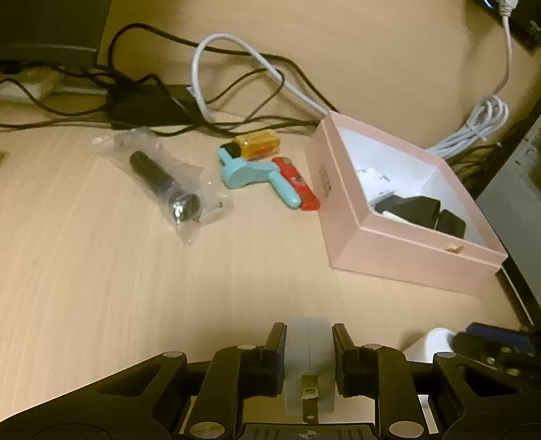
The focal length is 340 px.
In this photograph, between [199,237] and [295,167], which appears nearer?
[199,237]

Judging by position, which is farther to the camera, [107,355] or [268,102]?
[268,102]

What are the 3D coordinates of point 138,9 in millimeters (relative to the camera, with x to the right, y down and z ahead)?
(-171, -264, 345)

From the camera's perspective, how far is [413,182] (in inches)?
19.06

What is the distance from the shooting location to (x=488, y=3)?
310 millimetres

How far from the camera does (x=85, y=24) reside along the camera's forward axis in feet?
0.74

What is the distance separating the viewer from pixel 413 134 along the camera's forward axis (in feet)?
1.63

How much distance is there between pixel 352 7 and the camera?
0.36m

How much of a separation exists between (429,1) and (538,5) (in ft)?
0.61

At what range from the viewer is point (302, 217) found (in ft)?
1.14

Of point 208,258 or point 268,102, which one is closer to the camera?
point 208,258

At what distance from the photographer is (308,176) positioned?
1.353ft

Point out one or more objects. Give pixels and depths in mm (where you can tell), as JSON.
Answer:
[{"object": "white plug adapter", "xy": [309, 359], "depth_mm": 113}, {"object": "power strip", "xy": [3, 83]}, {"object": "bagged black cylinder", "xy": [163, 180], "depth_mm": 285}, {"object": "pink box", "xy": [396, 255], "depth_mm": 297}]

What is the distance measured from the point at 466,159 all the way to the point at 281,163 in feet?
1.11

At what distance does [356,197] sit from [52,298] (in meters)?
0.25

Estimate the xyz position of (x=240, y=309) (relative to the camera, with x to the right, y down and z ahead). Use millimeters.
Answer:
(-22, 64, 241)

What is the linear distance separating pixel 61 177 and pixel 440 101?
506 mm

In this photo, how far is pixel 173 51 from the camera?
1.281ft
